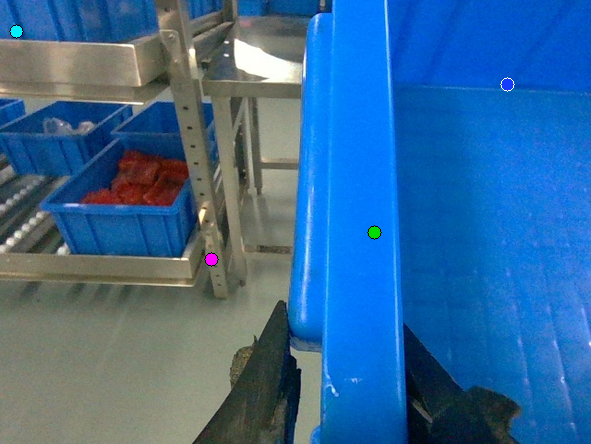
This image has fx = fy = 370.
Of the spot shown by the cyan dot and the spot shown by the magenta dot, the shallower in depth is the spot shown by the cyan dot.
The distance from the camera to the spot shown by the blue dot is 28.8 cm.
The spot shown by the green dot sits 7.4 cm from the camera.
